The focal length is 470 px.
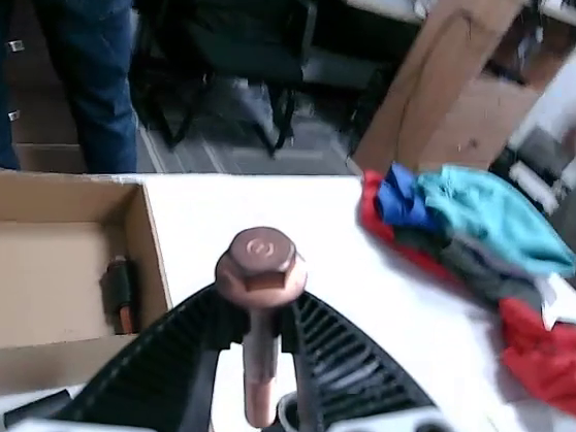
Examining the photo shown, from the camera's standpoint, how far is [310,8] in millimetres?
1828

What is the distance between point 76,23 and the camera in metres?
0.87

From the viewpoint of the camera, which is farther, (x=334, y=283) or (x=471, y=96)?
(x=471, y=96)

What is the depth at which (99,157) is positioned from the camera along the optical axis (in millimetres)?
1116

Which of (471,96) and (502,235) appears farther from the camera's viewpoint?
(471,96)

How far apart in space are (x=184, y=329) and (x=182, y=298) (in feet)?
0.93

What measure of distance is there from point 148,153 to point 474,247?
1.48 meters

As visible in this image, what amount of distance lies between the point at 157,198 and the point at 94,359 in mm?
215

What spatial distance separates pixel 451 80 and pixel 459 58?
0.08 meters

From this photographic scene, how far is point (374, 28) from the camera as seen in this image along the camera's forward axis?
94.07 inches

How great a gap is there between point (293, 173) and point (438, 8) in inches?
33.80

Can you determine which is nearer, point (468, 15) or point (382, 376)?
point (382, 376)

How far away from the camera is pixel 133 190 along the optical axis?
0.41 m

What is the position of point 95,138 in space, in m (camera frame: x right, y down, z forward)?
(-0.447, -0.180, 1.077)

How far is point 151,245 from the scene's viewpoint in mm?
365

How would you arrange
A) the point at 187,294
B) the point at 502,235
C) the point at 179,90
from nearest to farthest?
the point at 187,294, the point at 502,235, the point at 179,90

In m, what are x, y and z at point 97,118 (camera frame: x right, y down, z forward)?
(-0.428, -0.220, 1.041)

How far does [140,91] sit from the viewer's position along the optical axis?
81.49 inches

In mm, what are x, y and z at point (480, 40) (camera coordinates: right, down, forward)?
(680, -620, 1661)

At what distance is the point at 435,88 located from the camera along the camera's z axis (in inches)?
73.10

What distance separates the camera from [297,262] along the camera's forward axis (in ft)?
0.40

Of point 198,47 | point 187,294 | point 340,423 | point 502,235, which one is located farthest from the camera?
point 198,47

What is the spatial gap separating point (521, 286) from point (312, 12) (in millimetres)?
1611
